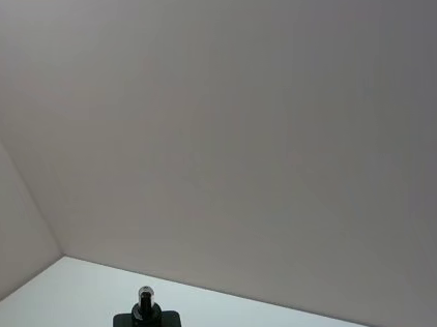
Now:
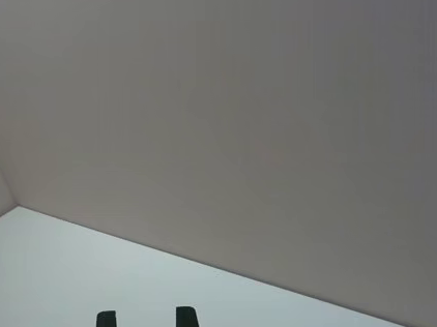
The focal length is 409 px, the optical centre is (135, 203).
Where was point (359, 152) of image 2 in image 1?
[346, 193]
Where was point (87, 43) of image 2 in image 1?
[121, 118]
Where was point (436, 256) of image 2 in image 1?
[421, 272]
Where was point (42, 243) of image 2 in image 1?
[88, 288]
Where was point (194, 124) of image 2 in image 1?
[213, 178]
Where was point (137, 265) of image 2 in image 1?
[174, 301]
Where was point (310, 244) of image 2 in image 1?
[320, 271]
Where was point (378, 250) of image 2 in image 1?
[376, 271]
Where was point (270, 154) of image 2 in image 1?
[278, 198]
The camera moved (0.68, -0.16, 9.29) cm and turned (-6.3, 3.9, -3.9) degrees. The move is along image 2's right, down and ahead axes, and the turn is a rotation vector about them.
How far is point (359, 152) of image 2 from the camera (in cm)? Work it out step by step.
Same point in image 1: (346, 193)
Lens distortion: small
With the camera's turn undone = (346, 193) rotated by (6.3, -3.9, 3.9) degrees = (315, 162)
Disparity in x = 315 − 359 = -44 px
Pixels from centre = 315 − 135 = 180 px
Depth = (focal length × move right − pixels from centre × move ahead) / disparity = (409 × 0.68 − 180 × 9.29) / (-44) = (278.12 − 1672.2) / (-44) = -1394.08 / (-44) = 31.7 cm
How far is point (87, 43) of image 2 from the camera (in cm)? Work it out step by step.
Same point in image 1: (121, 118)
Lens distortion: small
With the camera's turn undone = (121, 118) rotated by (6.3, -3.9, 3.9) degrees = (100, 68)
Disparity in y = 68 − 43 = 25 px
Pixels from centre = 68 − 203 = -135 px
Depth = (focal length × move down − pixels from centre × move ahead) / disparity = (409 × (-0.16) − (-135) × 9.29) / 25 = (-65.44 − (-1254.15)) / 25 = 1188.71 / 25 = 47.5 cm
